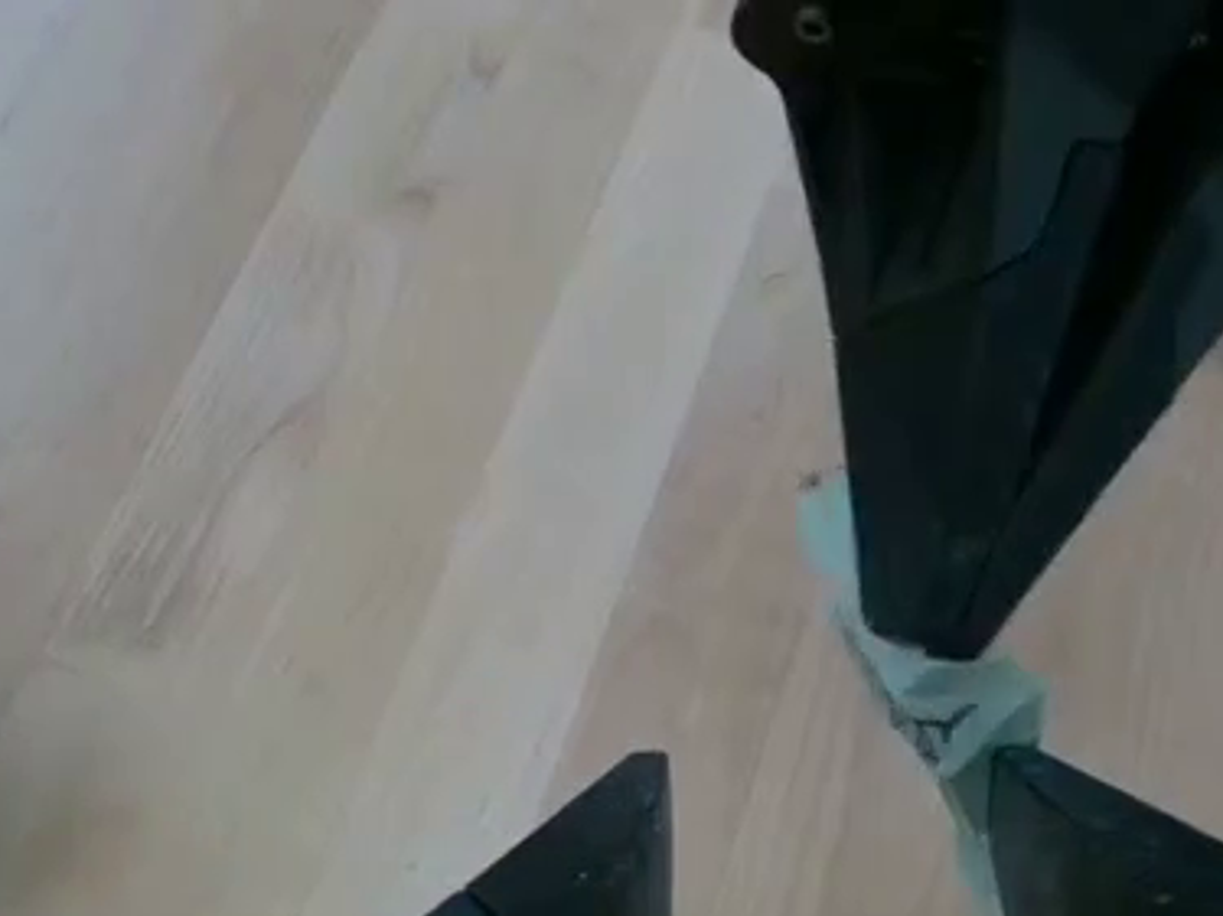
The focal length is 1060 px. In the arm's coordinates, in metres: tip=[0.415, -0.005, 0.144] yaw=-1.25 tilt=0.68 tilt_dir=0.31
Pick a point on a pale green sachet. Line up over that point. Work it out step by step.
Pale green sachet: pixel (953, 699)
Going straight down, the gripper lands at: (769, 886)
Gap right in the picture ≈ 0.015 m
Gap up in the picture ≈ 0.009 m
Picture right, in the arm's axes = (cos(yaw), sin(yaw)) = (cos(-1.25), sin(-1.25)) = (0.315, -0.949)
Picture up, in the arm's axes = (-sin(yaw), cos(yaw)) = (0.949, 0.315)
Move = gap right · picture right + gap up · picture up = 0.015 · (0.315, -0.949) + 0.009 · (0.949, 0.315) = (0.013, -0.011) m
Target = tip + move = (0.415, -0.005) + (0.013, -0.011) = (0.428, -0.016) m
Length of the move = √(0.013² + (-0.011)²) = 0.017 m
Lined up to begin with (within 0.02 m)? 0.017 < 0.02, so yes
